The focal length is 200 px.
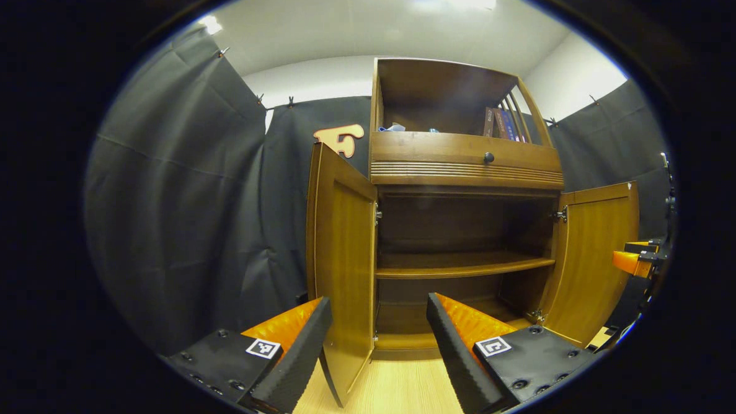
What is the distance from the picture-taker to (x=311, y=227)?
0.548ft

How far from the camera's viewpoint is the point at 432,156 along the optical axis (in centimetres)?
39.6

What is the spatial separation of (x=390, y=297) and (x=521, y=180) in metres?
0.720

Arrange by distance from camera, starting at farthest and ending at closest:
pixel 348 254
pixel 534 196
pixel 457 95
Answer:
pixel 457 95
pixel 534 196
pixel 348 254

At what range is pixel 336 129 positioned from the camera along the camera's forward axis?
1.024 metres

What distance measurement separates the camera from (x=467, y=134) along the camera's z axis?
77.6 cm

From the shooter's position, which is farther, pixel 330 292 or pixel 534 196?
pixel 534 196

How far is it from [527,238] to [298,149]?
121.3 centimetres

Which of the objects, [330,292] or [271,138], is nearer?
[330,292]

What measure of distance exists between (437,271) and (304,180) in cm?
84.8

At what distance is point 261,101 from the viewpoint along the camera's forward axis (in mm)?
1076

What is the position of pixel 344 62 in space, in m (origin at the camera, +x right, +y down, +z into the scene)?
(-0.192, -1.278, 1.142)

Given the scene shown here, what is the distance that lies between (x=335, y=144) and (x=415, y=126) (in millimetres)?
433

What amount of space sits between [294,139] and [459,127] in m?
0.901

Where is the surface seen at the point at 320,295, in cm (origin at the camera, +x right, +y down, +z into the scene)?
(-4.6, 9.7, 17.1)

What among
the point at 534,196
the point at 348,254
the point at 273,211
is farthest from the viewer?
the point at 273,211

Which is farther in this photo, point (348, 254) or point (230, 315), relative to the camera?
point (230, 315)

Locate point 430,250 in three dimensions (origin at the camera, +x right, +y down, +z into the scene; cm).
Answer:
(25.4, 19.9, 75.9)

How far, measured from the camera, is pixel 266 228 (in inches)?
36.77

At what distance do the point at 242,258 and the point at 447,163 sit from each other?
0.918 metres

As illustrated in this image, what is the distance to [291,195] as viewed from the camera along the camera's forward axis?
1035 mm

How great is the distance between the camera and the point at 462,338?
0.070m

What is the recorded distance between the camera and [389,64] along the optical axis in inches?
21.98
